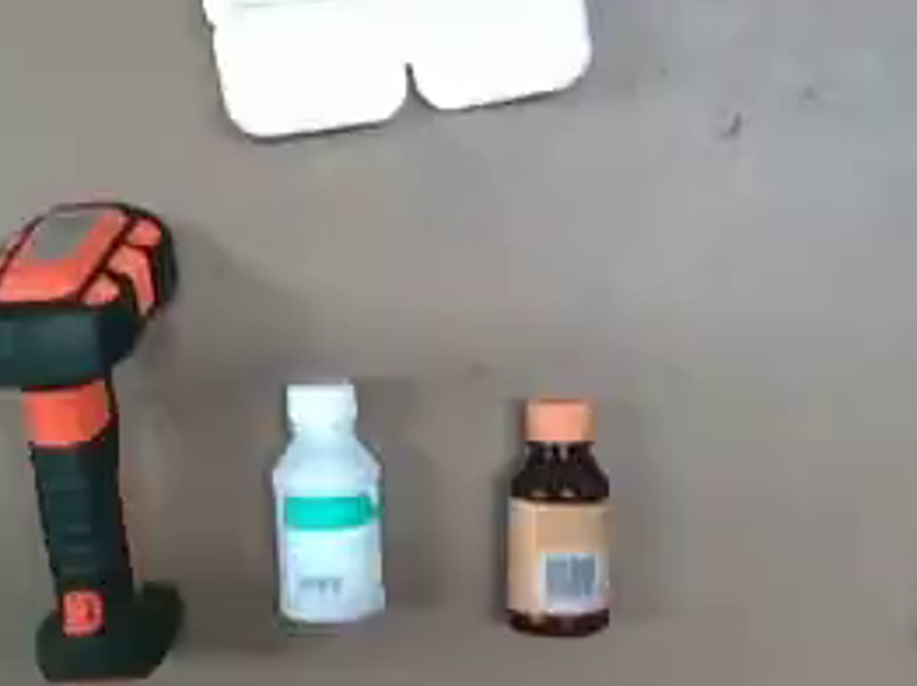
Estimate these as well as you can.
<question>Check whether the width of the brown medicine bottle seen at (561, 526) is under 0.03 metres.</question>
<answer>No</answer>
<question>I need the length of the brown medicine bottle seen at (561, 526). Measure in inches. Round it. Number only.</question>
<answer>4</answer>
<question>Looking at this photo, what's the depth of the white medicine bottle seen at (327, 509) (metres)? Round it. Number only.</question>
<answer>0.56</answer>
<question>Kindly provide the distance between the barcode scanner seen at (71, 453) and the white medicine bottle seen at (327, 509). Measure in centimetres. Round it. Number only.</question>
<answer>10</answer>
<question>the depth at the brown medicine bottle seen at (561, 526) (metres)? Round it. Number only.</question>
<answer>0.56</answer>
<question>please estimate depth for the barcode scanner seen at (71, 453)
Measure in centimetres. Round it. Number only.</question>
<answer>52</answer>
